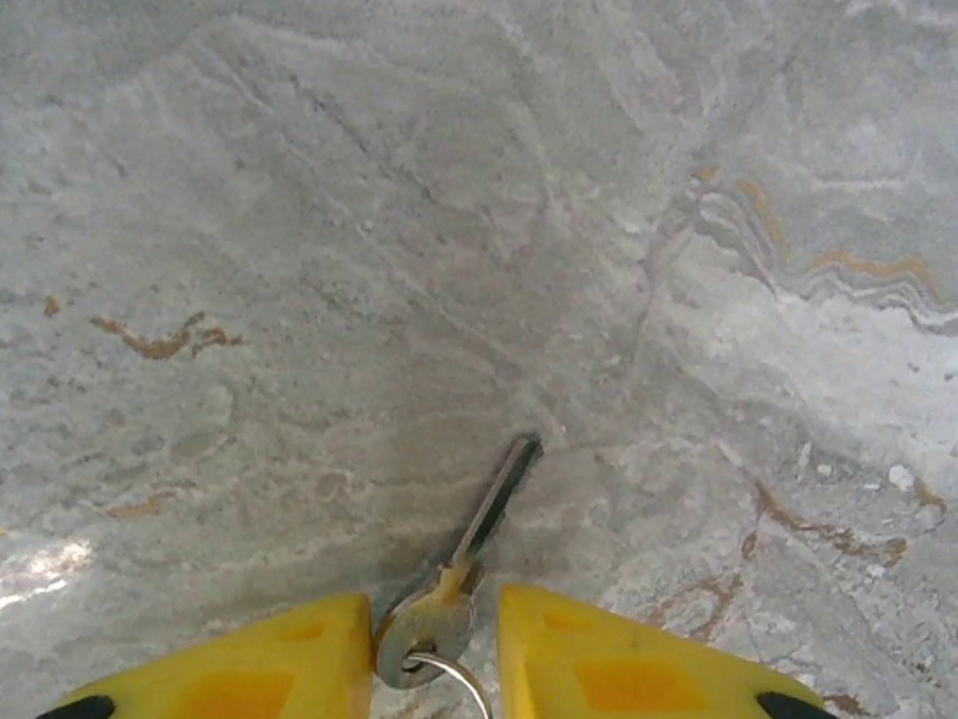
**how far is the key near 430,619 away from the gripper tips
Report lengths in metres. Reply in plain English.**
The separation between the fingertips and the key near 430,619 measures 0.002 metres.

